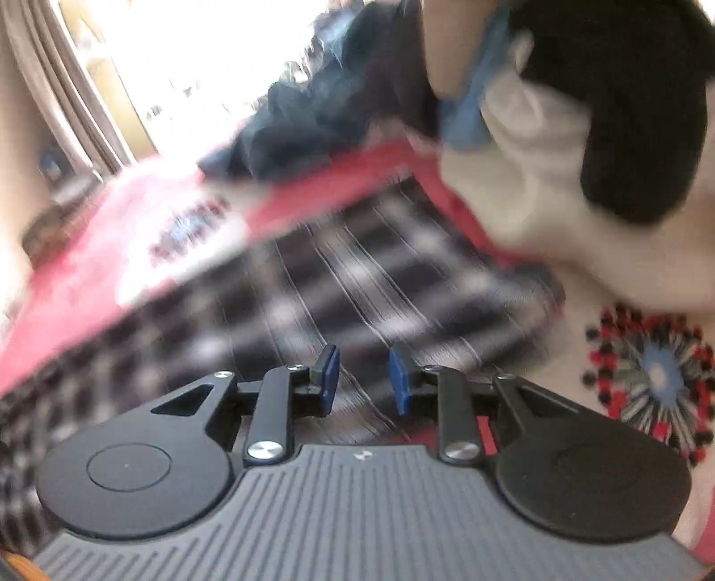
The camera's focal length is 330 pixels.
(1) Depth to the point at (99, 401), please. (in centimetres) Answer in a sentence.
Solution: From the viewpoint of this photo, the point at (99, 401) is 20.0 cm away.
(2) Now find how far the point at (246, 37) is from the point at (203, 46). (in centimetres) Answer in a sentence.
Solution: In the real scene, the point at (203, 46) and the point at (246, 37) are separated by 41.0 cm, point to point.
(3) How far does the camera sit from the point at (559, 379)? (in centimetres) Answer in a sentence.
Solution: The estimated depth of the point at (559, 379) from the camera is 14.9 cm.
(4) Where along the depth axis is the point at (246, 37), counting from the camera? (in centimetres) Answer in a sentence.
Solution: The picture puts the point at (246, 37) at a depth of 213.7 cm.
